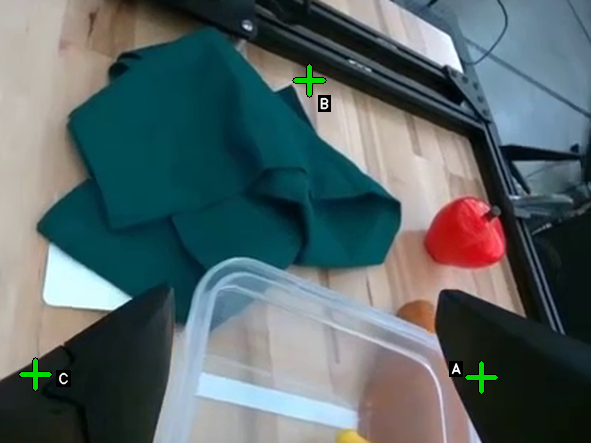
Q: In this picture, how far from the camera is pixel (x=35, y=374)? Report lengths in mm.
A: about 63 millimeters
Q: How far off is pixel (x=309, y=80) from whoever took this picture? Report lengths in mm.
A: about 424 millimeters
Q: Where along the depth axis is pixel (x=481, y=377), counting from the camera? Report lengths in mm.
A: about 95 millimeters
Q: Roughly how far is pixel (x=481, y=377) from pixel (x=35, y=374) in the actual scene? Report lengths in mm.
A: about 79 millimeters
